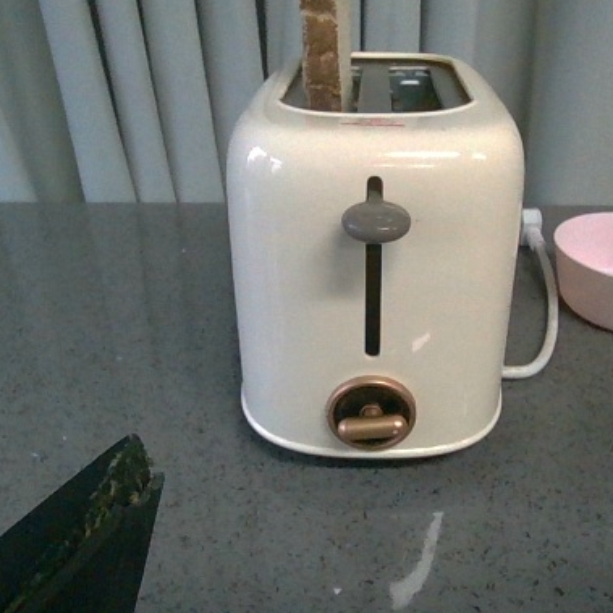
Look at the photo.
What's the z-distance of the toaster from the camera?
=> 22.3 cm
